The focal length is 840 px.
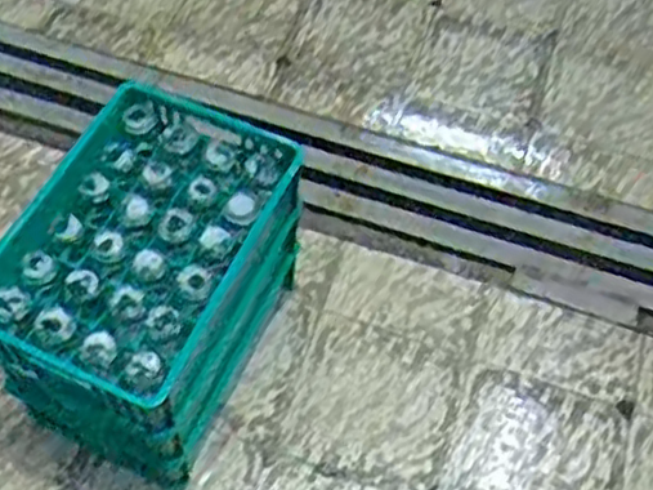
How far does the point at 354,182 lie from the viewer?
191.5 centimetres

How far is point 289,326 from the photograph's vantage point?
5.248 ft

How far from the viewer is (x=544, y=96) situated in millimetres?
2001

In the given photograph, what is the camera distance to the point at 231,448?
1470 mm

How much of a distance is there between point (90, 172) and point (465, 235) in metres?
0.892

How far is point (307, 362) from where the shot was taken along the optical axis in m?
1.584

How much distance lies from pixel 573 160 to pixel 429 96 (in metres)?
0.367

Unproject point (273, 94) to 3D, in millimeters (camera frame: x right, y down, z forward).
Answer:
(-121, -344, 1914)

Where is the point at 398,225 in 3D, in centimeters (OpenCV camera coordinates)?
(15.3, -4.3, 180.4)

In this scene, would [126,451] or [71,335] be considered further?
[126,451]

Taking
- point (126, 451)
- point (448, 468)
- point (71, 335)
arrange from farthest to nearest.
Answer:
point (448, 468) > point (126, 451) > point (71, 335)

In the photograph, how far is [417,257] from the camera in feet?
5.679

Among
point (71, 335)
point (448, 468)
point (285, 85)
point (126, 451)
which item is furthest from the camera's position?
point (285, 85)

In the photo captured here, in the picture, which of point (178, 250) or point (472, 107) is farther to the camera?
point (472, 107)

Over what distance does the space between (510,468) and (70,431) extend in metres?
0.785

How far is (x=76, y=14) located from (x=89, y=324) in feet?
3.652

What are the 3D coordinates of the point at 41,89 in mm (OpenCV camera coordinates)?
(-708, -387, 2042)

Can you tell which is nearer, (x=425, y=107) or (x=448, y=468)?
(x=448, y=468)

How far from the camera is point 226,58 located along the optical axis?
1.908 m

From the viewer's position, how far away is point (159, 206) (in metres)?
1.282

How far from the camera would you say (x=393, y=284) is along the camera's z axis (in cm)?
169.0

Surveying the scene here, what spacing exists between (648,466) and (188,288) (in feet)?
3.119

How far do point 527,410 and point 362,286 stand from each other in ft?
1.319
